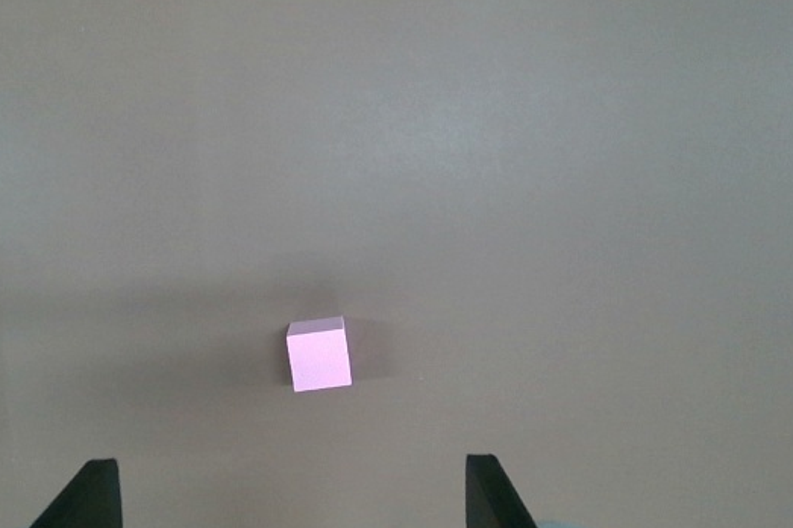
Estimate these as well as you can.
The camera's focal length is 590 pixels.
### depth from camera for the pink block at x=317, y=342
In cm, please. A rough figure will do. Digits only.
60

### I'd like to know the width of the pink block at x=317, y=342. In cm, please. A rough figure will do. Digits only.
6

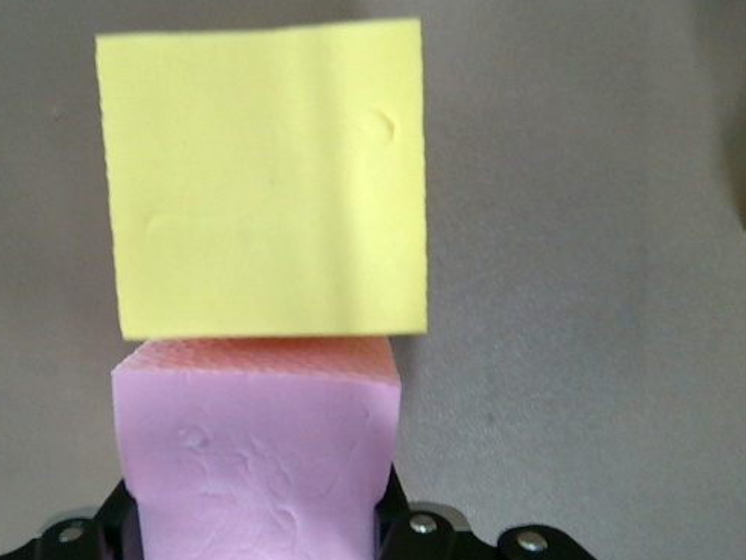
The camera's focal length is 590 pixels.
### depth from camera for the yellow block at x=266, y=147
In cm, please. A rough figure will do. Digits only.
11

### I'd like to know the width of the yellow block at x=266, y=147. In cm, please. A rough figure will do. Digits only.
6

